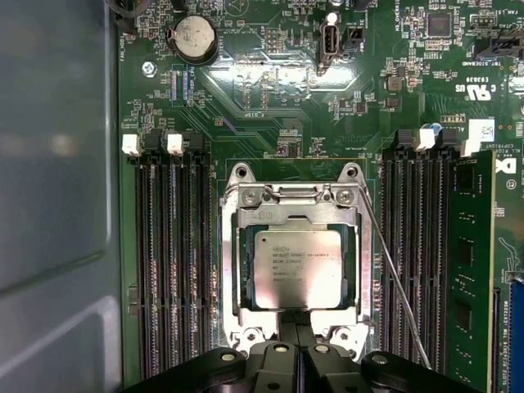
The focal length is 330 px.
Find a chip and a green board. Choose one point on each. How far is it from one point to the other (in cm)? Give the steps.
Chip: at (439, 22), depth ≈ 16.1 cm
Green board: at (264, 110), depth ≈ 16.3 cm
Difference in the image plane ≈ 9.8 cm
Depth difference = 16.3 - 16.1 = 0.2 cm
Total distance = sqrt(difference in the image plane^2 + depth difference^2) = sqrt(9.8^2 + 0.2^2) = 9.8 cm
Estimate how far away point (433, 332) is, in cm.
16.2
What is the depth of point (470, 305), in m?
0.144
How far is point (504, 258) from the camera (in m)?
0.165
